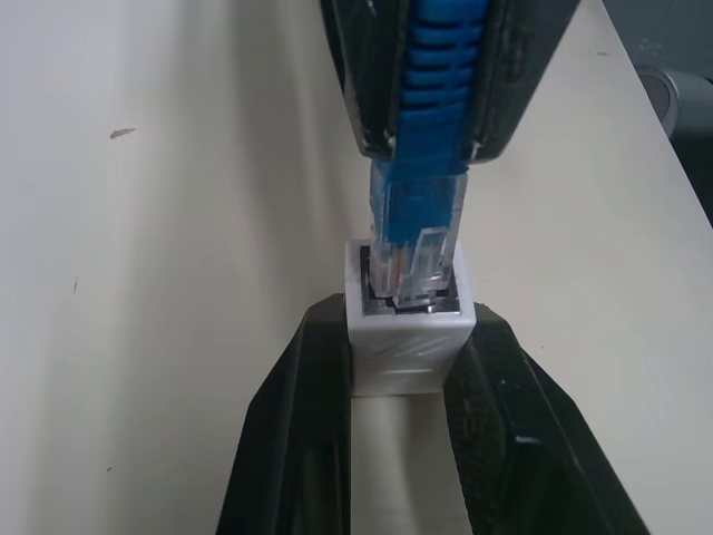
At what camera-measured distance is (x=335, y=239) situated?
0.116 m

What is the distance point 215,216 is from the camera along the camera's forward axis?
11.7 centimetres

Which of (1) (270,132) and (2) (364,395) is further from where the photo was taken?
(1) (270,132)

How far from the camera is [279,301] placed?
0.105m

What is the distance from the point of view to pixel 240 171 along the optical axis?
0.125m

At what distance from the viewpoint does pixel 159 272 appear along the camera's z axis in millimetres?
108

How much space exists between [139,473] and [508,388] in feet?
0.245

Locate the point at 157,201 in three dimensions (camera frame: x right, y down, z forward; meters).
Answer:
(-0.054, -0.018, 0.118)

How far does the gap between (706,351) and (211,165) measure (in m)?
0.141

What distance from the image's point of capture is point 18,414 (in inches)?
3.58

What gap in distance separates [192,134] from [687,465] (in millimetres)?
154

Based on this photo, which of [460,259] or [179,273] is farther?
[179,273]

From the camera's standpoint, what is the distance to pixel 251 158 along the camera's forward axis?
12.8 centimetres

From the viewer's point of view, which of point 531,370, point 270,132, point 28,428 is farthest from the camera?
point 270,132

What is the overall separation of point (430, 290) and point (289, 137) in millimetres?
83

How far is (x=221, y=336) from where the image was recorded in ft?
0.331

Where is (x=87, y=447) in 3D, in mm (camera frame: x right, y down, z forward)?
(-56, 37, 90)

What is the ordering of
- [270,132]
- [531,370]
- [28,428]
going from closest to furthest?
[531,370] → [28,428] → [270,132]

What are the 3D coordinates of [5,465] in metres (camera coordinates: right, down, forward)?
(-0.070, 0.039, 0.087)

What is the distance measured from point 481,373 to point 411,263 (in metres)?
0.020

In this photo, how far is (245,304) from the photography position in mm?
105

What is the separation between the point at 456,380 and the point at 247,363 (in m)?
0.046

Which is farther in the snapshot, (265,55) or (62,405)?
(265,55)
